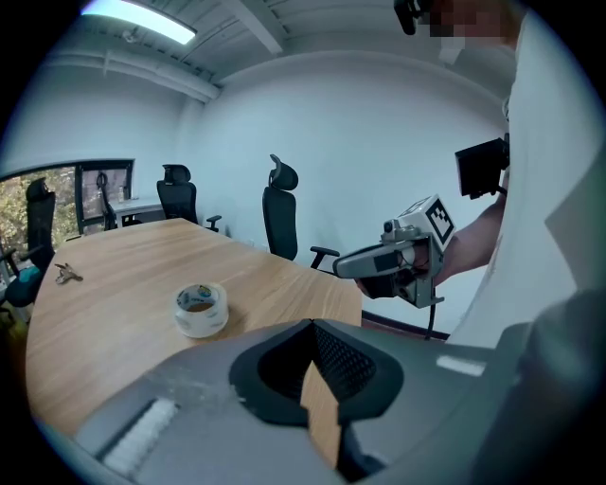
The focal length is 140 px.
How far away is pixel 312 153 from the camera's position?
1140mm

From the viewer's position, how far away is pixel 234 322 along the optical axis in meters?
0.250

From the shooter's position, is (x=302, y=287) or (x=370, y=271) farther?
(x=302, y=287)

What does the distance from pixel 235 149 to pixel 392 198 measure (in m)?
1.712

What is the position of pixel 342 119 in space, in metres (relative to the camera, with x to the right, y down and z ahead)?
(0.308, -1.083, 0.975)

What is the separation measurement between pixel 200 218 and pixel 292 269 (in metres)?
2.049

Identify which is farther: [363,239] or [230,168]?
[230,168]

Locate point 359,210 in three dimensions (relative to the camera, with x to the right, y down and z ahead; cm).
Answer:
(44.6, -29.5, 114.7)

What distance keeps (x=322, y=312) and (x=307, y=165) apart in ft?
4.022

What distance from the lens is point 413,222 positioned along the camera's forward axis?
0.578ft

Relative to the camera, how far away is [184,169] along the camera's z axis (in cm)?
91.1

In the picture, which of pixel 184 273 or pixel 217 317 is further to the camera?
pixel 184 273

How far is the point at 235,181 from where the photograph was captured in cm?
146.3

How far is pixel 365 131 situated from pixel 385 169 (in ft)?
1.193

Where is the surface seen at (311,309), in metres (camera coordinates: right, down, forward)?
(0.014, 0.160, 0.342)

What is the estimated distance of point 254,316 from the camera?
279 mm

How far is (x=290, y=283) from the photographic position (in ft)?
1.409

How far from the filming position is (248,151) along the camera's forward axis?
1320mm

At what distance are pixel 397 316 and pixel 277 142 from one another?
211.8 centimetres

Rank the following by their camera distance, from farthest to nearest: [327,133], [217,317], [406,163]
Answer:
[327,133], [406,163], [217,317]

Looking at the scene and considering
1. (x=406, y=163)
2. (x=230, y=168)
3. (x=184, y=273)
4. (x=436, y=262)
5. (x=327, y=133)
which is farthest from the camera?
(x=230, y=168)

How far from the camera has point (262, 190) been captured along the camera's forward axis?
1.388 meters

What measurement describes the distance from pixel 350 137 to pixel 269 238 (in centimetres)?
107.8
